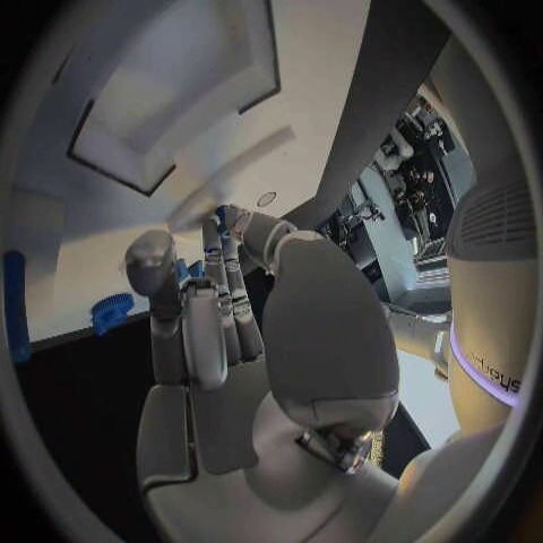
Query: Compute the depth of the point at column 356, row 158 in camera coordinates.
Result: About 19 cm.
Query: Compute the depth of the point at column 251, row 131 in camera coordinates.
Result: About 7 cm.
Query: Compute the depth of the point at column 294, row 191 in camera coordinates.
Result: About 18 cm.
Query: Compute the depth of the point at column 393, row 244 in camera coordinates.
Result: About 225 cm.
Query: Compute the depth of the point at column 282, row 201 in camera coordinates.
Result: About 19 cm.
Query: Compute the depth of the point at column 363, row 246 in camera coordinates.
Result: About 129 cm.
